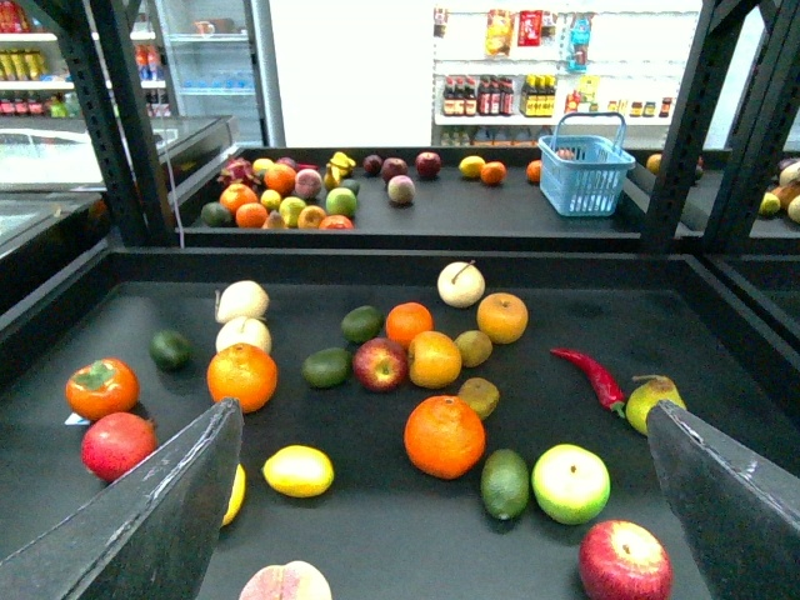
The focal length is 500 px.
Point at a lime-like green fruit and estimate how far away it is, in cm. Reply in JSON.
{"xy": [506, 483], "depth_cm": 54.9}
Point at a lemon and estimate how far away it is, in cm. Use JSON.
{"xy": [298, 470], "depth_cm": 57.4}
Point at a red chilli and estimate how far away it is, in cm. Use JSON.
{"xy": [604, 380], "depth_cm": 73.4}
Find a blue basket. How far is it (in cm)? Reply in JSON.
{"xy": [586, 173], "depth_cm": 133.4}
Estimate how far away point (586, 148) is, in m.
1.549
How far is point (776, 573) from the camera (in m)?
0.071
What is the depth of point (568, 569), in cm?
50.6
